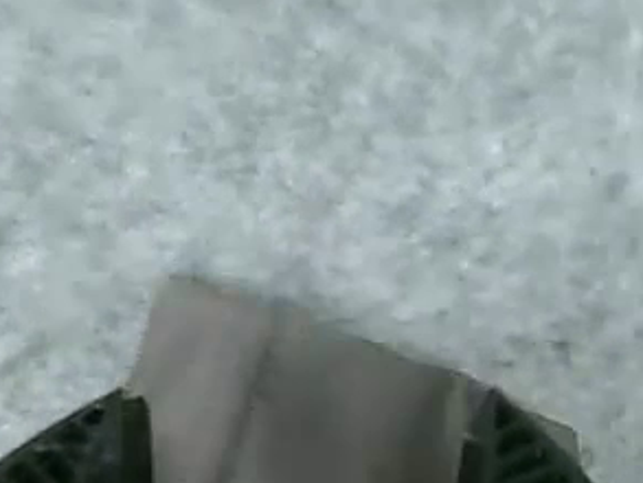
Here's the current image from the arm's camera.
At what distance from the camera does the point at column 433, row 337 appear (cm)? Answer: 15.8
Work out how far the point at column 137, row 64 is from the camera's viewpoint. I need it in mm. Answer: 139
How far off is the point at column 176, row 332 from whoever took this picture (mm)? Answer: 150
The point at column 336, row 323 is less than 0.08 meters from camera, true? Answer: No
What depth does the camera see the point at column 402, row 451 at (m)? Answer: 0.156
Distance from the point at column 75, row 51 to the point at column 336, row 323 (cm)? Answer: 5.6
